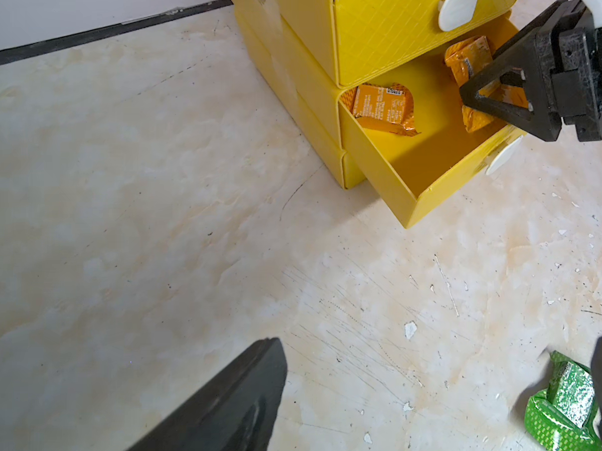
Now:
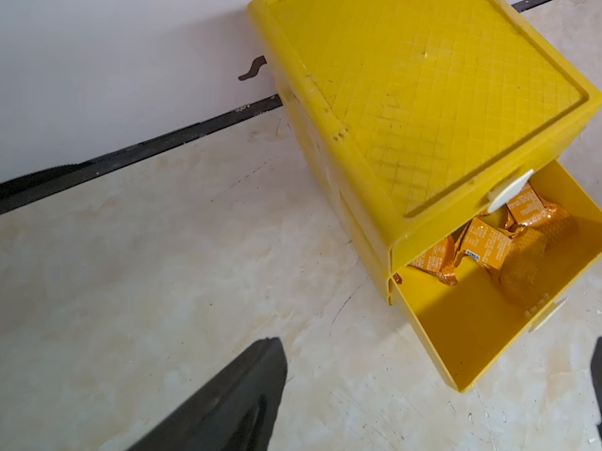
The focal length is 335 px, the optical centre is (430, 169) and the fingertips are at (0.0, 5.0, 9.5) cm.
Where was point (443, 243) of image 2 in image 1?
[401, 98]
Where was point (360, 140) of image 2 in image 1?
out of view
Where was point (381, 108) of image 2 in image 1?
out of view
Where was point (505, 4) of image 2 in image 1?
out of view
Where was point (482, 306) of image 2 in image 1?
[445, 144]
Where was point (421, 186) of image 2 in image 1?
out of view
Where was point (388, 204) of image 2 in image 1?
out of view
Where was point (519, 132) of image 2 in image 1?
out of view
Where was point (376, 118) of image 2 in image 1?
out of view
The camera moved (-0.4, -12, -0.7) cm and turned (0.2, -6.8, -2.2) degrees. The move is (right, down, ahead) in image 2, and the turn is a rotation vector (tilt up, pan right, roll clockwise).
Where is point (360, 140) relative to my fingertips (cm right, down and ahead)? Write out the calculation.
Match in image 1: out of view, so can't triangulate
Depth by eye ≈ 20.2 cm
Right of the camera = (x - centre x) × depth / focal length = (360 - 430) × 20.2 / 335 = -4.2 cm
Down from the camera = (y - centre y) × depth / focal length = (140 - 169) × 20.2 / 335 = -1.7 cm
From the fingertips = (right, down, depth) - fingertips = (-4.2, -1.7, 20.2) - (0.0, 5.0, 9.5) = (-4.2, -6.7, 10.7) cm
Between the fingers? no
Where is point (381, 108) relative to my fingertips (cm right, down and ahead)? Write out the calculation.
Match in image 1: out of view, so can't triangulate
Depth by eye ≈ 21.4 cm
Right of the camera ≈ -3.1 cm
Down from the camera ≈ -3.7 cm
From the fingertips = (right, down, depth) - fingertips = (-3.1, -3.7, 21.4) - (0.0, 5.0, 9.5) = (-3.1, -8.7, 11.9) cm
Between the fingers? no
